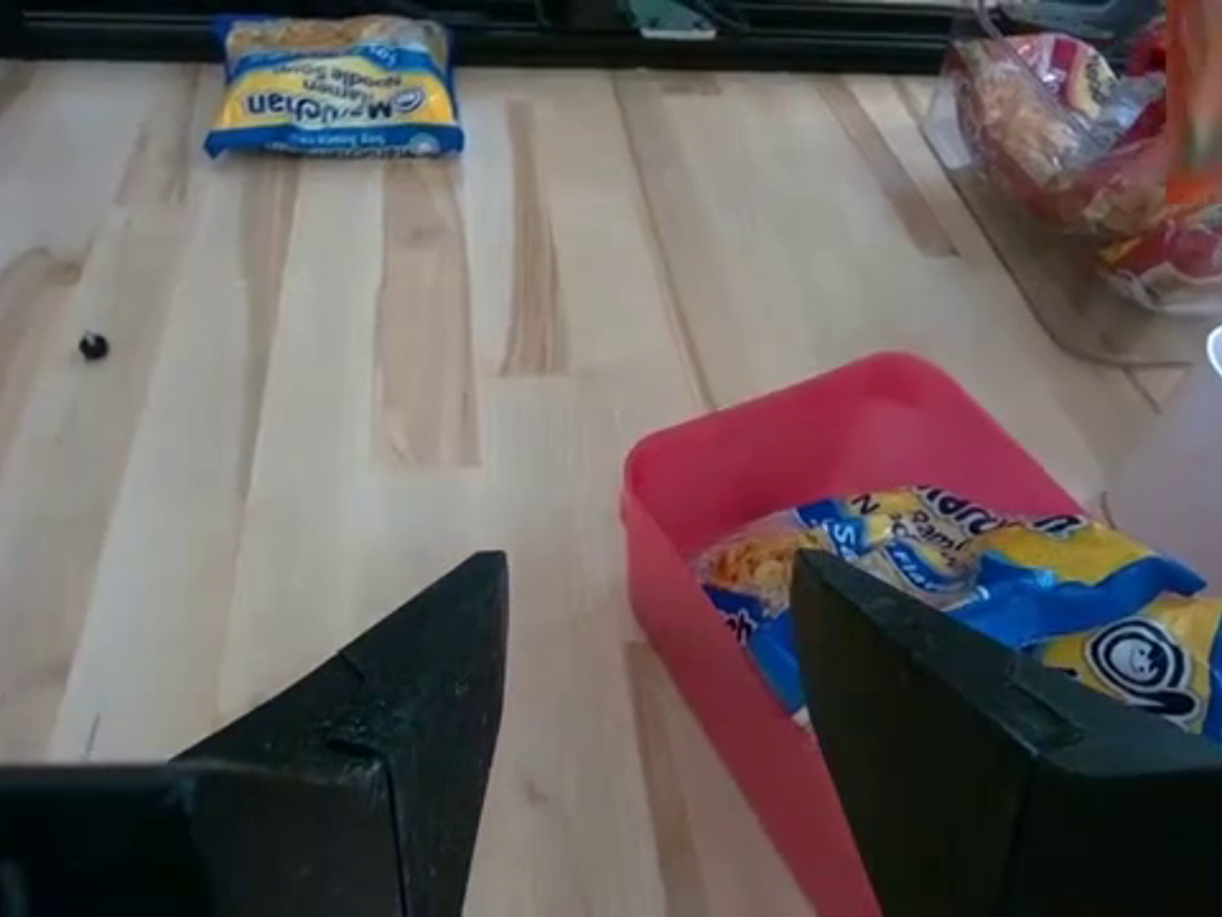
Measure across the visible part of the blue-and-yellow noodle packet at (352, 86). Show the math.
Actual size ≈ 12.0 cm
Opposite edges: (227, 86), (451, 86)
Size in pixels = 451 − 227 = 224 px
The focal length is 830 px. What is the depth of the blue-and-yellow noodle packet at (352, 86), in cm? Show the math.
Depth = focal length × actual size / size in pixels = 830 × 12.0 / 224 = 44.5 cm
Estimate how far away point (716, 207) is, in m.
0.453
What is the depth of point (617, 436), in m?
0.341
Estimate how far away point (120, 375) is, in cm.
34.0
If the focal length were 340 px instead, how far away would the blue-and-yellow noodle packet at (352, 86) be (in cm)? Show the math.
Depth = focal length × actual size / size in pixels = 340 × 12.0 / 224 = 18.2 cm
